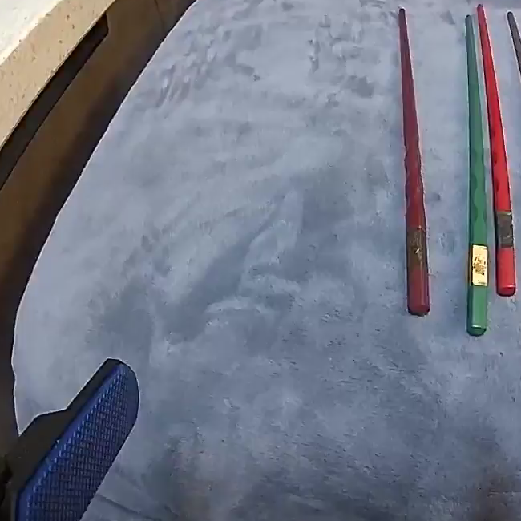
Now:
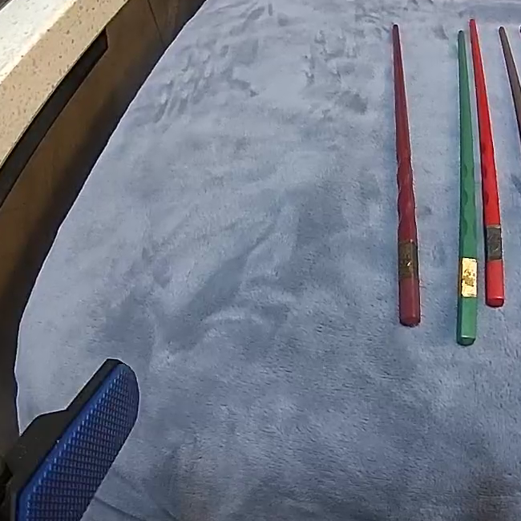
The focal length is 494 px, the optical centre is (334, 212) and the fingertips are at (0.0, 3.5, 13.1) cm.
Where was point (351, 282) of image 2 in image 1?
[358, 271]
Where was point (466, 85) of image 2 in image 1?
[475, 71]
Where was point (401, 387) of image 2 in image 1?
[410, 380]
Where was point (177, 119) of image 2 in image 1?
[179, 104]
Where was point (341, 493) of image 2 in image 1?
[348, 489]
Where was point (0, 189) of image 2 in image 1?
out of view
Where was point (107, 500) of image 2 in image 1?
[108, 496]
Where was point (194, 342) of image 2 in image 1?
[195, 333]
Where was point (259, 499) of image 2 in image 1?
[262, 495]
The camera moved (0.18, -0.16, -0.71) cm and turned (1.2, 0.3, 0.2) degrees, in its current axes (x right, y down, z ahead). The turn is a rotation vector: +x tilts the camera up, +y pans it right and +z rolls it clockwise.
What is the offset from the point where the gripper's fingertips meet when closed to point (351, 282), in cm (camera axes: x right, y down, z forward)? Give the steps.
In image 1: (358, 271)
Lens distortion: small
Corrected for the turn = (358, 271) rotated by (-1.2, -0.3, -0.2) degrees = (356, 281)
Parallax in x = 356 - 351 = 5 px, too small to triangulate
Depth ≈ 21.7 cm
Right of the camera = (x - centre x) * depth / focal length = (351 - 334) * 21.7 / 494 = 0.7 cm
Down from the camera = (y - centre y) * depth / focal length = (282 - 212) * 21.7 / 494 = 3.1 cm
Offset = (right, down, depth) - fingertips = (0.7, 3.1, 21.7) - (0.0, 3.5, 13.1) = (0.7, -0.4, 8.6) cm
Would closing now pinch that exact spot? no
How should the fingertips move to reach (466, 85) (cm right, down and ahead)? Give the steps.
In image 1: (475, 71)
Lens distortion: too large to triangulate
Depth ≈ 29.5 cm
Right of the camera ≈ 8.3 cm
Down from the camera ≈ -8.0 cm
Offset = (right, down, depth) - fingertips = (8.3, -8.0, 29.5) - (0.0, 3.5, 13.1) = (8.3, -11.5, 16.4) cm
Would closing now pinch that exact spot? no
